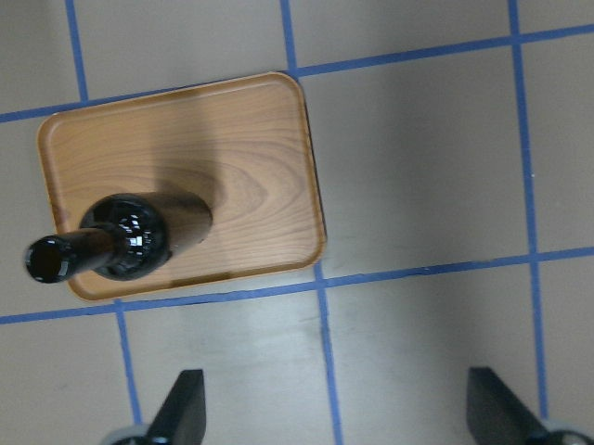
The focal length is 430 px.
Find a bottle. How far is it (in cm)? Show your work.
Position in the image: (128, 234)
Endpoints: (116, 195), (120, 280)
Size in pixels = sqrt((120 - 116)^2 + (280 - 195)^2) = 85 px
Physical size ≈ 6.7 cm
Distance from the camera = focal length * physical size / size in pixels = 430 * 6.7 / 85 = 33.9 cm
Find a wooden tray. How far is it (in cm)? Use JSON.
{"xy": [227, 141], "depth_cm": 48.8}
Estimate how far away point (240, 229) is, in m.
0.497
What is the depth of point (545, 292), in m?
0.488
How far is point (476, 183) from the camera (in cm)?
48.0
